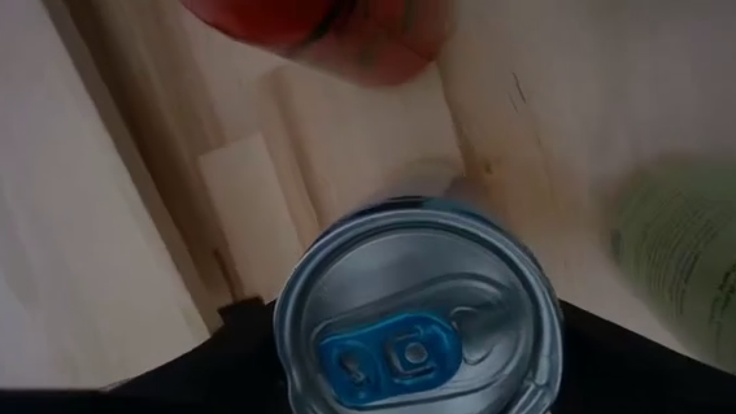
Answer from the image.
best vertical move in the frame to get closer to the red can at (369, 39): up
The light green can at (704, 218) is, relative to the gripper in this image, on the right.
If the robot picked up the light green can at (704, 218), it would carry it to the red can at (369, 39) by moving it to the left in the frame.
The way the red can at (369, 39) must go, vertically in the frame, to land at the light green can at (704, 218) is down.
